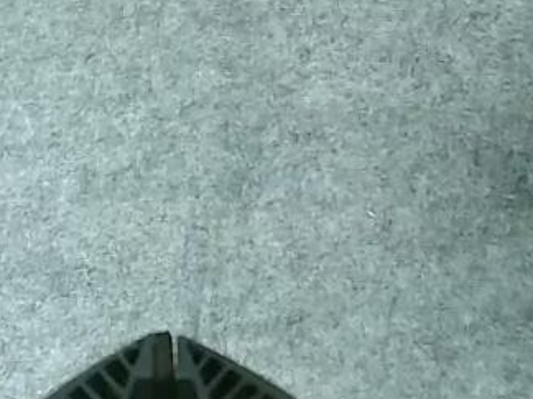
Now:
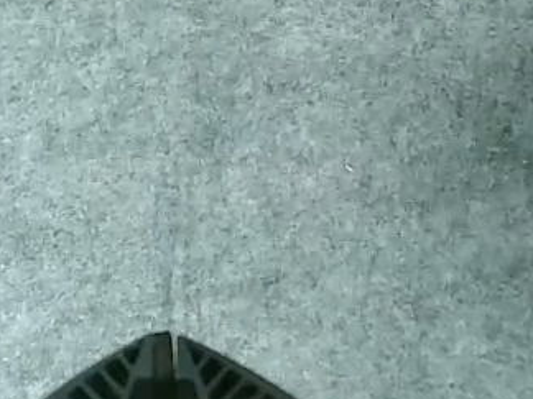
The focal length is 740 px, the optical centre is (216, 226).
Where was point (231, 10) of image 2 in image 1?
[259, 64]
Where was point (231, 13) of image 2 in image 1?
[259, 67]
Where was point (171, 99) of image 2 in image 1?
[202, 146]
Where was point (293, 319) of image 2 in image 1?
[316, 357]
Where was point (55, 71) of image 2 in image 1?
[93, 119]
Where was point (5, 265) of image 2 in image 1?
[41, 301]
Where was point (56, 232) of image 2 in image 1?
[90, 270]
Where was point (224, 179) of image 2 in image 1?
[251, 222]
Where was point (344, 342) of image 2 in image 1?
[366, 380]
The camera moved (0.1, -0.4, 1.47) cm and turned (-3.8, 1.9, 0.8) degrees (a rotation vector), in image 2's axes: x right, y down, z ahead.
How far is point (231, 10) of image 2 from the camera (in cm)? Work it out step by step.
In image 1: (259, 64)
Lens distortion: small
With the camera's turn undone = (259, 64) rotated by (3.8, -1.9, -0.8) degrees = (232, 12)
Disparity in y = 12 − 10 = 2 px, too small to triangulate
Estimated depth ≈ 31.3 cm
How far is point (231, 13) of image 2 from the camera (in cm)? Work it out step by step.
In image 1: (259, 67)
Lens distortion: small
With the camera's turn undone = (259, 67) rotated by (3.8, -1.9, -0.8) degrees = (232, 15)
Disparity in y = 15 − 13 = 2 px, too small to triangulate
Estimated depth ≈ 31.3 cm
